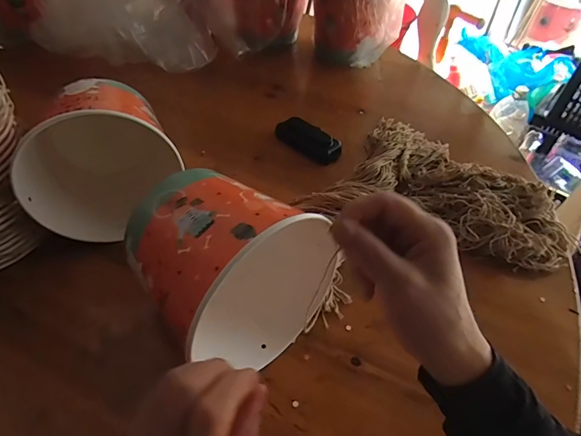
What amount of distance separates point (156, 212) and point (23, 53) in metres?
0.63

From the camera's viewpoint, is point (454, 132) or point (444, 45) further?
point (444, 45)

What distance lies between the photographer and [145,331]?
40.2 cm

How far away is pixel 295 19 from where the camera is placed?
0.81 m

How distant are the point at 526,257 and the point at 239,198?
14.01 inches

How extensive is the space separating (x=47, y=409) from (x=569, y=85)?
1.83 m

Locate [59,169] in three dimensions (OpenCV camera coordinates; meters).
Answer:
(-0.310, -0.065, 0.524)

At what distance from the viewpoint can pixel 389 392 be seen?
0.36 m

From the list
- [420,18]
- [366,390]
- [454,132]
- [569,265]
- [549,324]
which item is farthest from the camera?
[420,18]

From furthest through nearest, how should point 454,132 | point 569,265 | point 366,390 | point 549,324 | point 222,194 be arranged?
point 454,132
point 569,265
point 549,324
point 366,390
point 222,194

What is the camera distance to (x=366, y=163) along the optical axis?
557mm

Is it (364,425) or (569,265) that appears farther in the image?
(569,265)

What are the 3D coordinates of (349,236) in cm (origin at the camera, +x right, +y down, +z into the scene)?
(3.7, 1.1, 24.4)

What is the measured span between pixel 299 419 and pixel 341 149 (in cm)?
39.4

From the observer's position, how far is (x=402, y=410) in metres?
0.35

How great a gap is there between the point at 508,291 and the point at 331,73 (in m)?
0.55

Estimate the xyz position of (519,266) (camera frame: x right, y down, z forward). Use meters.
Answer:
(0.270, 0.057, 0.461)

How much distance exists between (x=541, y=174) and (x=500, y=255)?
118.5 cm

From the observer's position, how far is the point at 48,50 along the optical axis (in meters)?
0.73

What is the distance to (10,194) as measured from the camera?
0.39m

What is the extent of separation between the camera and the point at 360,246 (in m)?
0.24

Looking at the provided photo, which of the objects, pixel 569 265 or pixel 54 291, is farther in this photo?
pixel 569 265

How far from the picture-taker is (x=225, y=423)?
0.20 meters
